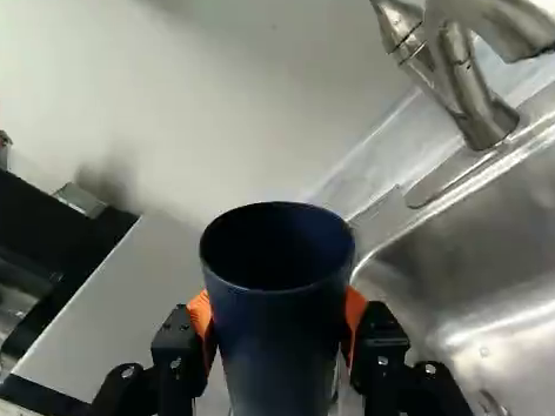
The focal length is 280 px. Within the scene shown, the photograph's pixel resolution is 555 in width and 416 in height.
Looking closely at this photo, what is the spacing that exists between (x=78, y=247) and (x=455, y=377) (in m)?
0.629

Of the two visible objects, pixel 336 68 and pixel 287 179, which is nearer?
pixel 336 68

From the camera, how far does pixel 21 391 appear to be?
294 millimetres

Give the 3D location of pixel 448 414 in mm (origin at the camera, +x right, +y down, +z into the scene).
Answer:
(62, 74, 92)

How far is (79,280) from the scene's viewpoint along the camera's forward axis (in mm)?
432

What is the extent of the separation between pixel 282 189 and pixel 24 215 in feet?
1.448

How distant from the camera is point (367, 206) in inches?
20.23

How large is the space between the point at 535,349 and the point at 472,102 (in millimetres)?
320

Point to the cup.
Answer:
[280,347]

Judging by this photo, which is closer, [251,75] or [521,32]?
[521,32]

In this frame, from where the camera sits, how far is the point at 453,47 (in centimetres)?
24.1

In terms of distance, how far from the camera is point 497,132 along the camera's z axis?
32.1 centimetres

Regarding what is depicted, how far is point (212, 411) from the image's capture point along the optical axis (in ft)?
1.306

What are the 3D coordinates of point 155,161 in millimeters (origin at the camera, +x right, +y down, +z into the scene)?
(-252, -93, 593)

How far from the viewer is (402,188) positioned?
1.497 feet

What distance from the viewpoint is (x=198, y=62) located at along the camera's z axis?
470mm

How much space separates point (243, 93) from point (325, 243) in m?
0.398

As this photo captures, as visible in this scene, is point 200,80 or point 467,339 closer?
point 467,339
